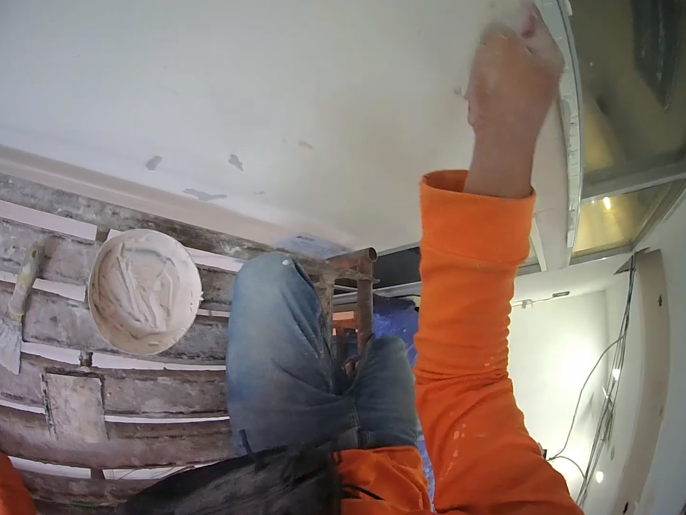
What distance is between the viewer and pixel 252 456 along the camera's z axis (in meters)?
0.33

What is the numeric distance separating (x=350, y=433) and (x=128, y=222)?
1.608 feet

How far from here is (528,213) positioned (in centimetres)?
17.7

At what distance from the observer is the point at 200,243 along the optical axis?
470 mm

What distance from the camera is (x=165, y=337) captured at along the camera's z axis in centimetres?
37.4

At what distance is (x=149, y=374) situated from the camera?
1.217ft

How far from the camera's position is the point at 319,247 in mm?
917

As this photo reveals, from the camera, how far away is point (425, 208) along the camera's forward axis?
0.22 m

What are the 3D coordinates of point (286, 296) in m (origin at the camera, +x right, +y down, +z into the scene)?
(-0.082, 0.057, 0.416)

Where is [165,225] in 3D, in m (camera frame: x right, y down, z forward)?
(-0.292, -0.054, 0.419)

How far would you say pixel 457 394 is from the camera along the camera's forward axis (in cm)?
23.3

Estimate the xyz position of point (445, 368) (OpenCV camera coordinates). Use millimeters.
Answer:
(97, 104, 250)

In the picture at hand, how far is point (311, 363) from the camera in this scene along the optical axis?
0.41 m
